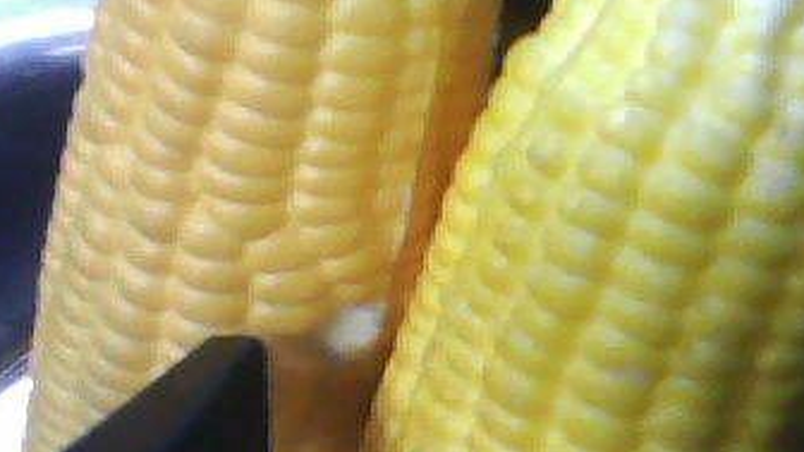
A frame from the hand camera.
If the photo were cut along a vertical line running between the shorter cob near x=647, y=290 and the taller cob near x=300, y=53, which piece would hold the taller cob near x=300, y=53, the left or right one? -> left
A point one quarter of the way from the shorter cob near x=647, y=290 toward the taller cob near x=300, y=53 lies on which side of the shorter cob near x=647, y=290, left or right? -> left
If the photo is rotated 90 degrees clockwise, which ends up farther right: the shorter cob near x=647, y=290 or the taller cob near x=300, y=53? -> the taller cob
